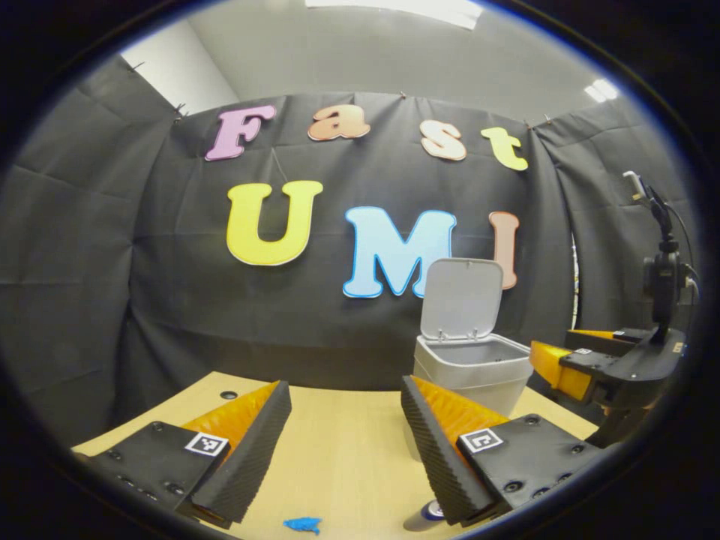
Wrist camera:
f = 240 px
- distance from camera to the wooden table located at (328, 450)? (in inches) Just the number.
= 11.1
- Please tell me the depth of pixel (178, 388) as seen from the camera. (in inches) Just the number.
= 19.2
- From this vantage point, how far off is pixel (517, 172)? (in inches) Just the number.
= 21.9
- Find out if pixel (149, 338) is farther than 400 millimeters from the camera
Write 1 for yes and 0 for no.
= 1
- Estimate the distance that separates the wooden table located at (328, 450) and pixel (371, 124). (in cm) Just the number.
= 81.3
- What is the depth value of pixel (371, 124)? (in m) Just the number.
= 0.529
